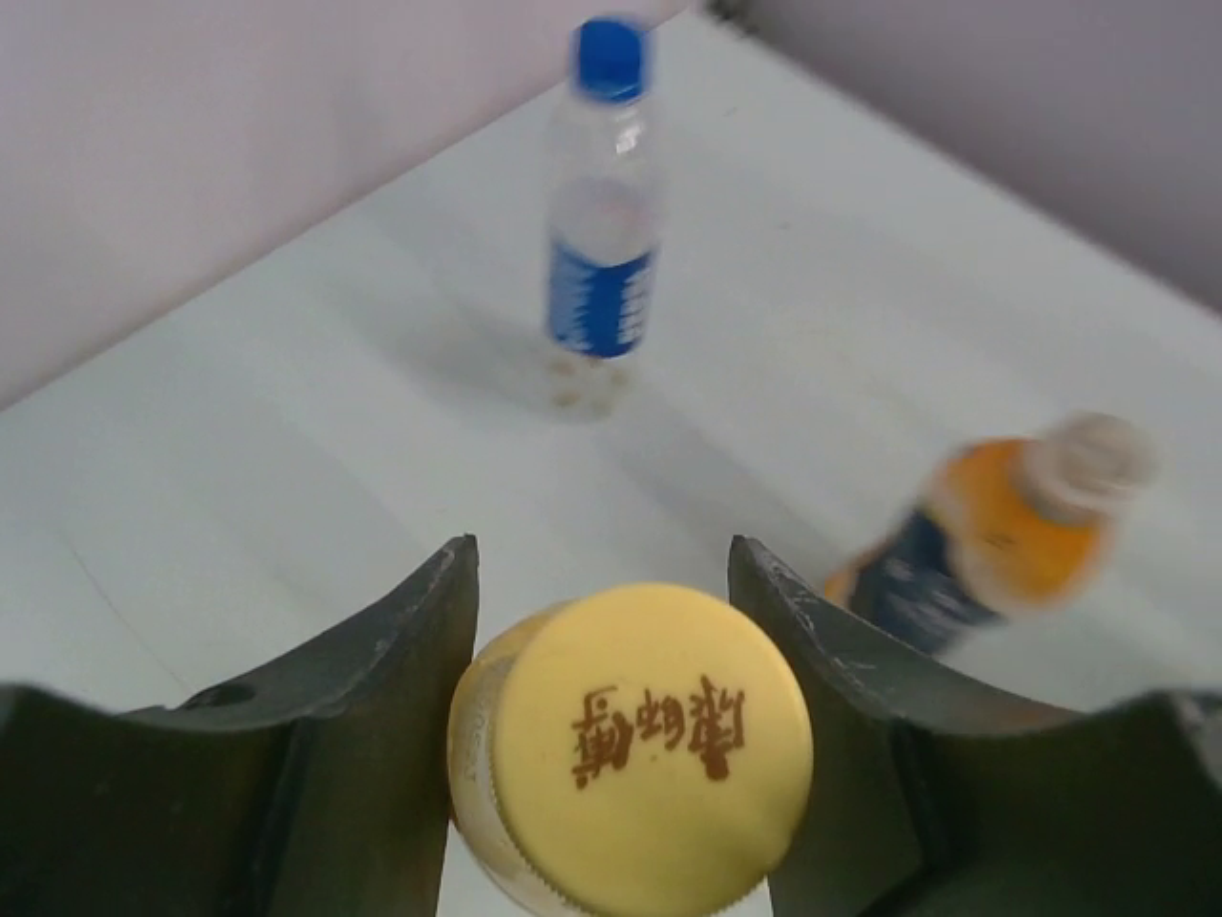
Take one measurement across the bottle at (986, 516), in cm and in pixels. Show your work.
True span ≈ 6.4 cm
Endpoints: (939, 469), (1069, 599)
Span in the image = √((1069 − 939)² + (599 − 469)²) = 184 px
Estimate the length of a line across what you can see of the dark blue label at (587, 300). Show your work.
True span ≈ 5.1 cm
Endpoints: (551, 296), (646, 307)
Span in the image = √((646 − 551)² + (307 − 296)²) = 96 px
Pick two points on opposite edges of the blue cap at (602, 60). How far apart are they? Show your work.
True span ≈ 2.7 cm
Endpoints: (575, 60), (644, 60)
Span in the image = 644 − 575 = 69 px
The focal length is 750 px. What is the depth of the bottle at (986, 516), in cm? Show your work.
Depth = focal length × true span / span in the image = 750 × 6.4 / 184 = 26.1 cm
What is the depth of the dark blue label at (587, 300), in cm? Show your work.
Depth = focal length × true span / span in the image = 750 × 5.1 / 96 = 39.8 cm
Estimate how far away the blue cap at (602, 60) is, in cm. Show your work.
Depth = focal length × true span / span in the image = 750 × 2.7 / 69 = 29.3 cm
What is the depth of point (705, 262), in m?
0.551
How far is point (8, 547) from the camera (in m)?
0.403
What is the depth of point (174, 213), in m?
0.448
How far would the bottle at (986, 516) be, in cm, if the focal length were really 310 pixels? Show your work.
Depth = focal length × true span / span in the image = 310 × 6.4 / 184 = 10.8 cm
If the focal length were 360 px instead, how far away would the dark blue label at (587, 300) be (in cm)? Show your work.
Depth = focal length × true span / span in the image = 360 × 5.1 / 96 = 19.1 cm
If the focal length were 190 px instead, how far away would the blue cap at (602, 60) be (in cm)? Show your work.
Depth = focal length × true span / span in the image = 190 × 2.7 / 69 = 7.4 cm
